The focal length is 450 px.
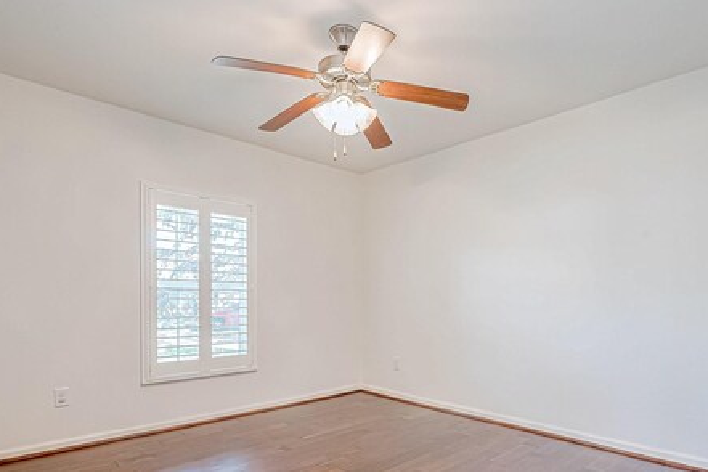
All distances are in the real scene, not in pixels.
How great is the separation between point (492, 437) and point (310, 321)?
2.18 meters

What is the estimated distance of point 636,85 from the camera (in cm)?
291

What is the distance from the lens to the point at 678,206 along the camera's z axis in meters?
2.69

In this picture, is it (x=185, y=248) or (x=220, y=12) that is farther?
(x=185, y=248)

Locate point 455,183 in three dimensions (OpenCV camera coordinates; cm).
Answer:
(98, -49, 423)

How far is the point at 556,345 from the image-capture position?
325 cm

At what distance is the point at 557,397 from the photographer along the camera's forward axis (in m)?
3.21

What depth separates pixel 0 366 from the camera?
3.11m

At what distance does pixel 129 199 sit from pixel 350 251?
7.40 feet

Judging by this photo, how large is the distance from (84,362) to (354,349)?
2.54 metres

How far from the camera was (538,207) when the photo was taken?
137 inches

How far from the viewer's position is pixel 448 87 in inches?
120

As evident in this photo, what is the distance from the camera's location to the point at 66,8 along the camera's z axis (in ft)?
8.16

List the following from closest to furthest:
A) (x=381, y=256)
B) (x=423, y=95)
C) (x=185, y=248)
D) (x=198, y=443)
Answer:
(x=423, y=95) < (x=198, y=443) < (x=185, y=248) < (x=381, y=256)

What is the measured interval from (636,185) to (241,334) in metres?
3.43

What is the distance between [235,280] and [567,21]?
3230 millimetres

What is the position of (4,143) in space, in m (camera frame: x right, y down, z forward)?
(-2.27, -0.59, 3.26)

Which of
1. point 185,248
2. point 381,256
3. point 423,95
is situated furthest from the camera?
point 381,256

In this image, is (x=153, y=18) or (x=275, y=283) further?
(x=275, y=283)

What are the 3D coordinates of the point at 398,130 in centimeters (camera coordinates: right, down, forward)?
(41, -90, 392)

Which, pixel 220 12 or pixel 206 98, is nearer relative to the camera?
pixel 220 12

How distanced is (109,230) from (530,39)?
10.5ft

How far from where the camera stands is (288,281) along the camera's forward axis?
14.9 ft
